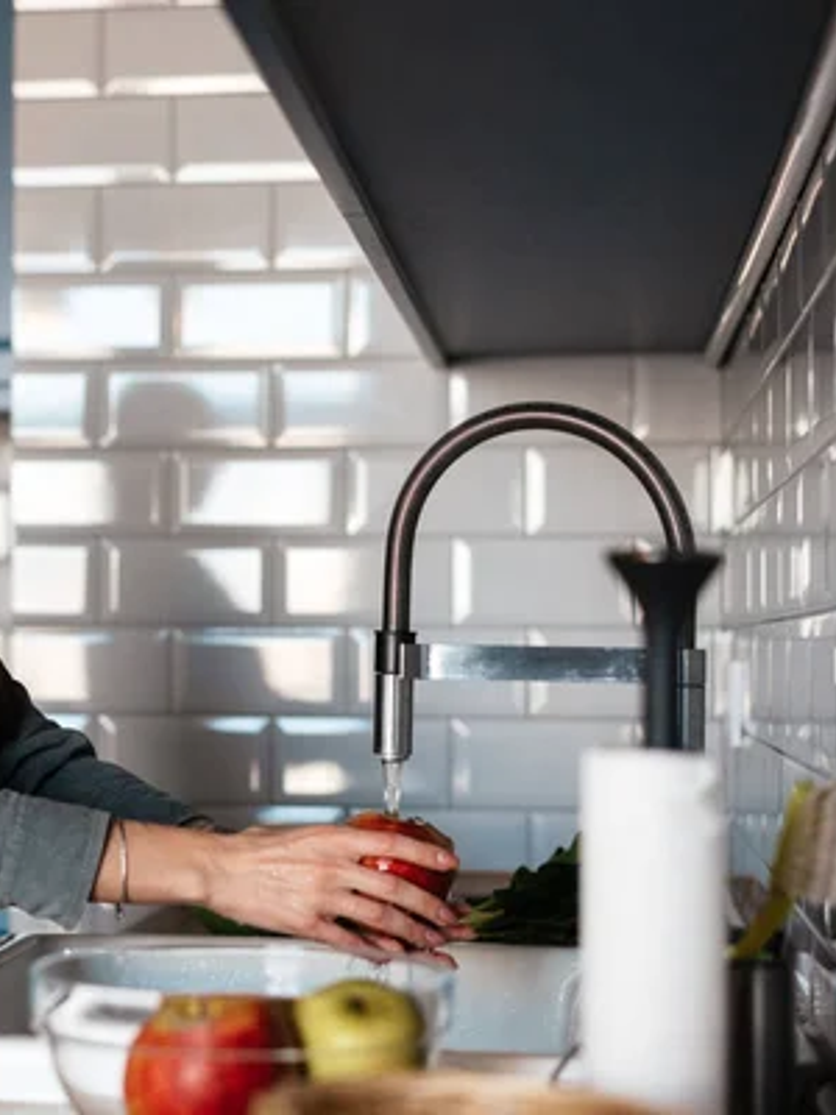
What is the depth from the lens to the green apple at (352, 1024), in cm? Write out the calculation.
Edge pixels: (297, 1030), (426, 1030)
True span parallel to the image plane ≈ 4.6 cm
Span in pixels = 426 − 297 = 129 px
Focal length ≈ 2050 px
Depth = focal length × true span / span in pixels = 2050 × 4.6 / 129 = 73.1 cm
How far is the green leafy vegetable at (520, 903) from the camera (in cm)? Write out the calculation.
Edge pixels: (571, 840), (571, 947)
True span parallel to the image plane ≈ 7.5 cm
Span in pixels = 947 − 840 = 107 px
Depth = focal length × true span / span in pixels = 2050 × 7.5 / 107 = 143.7 cm
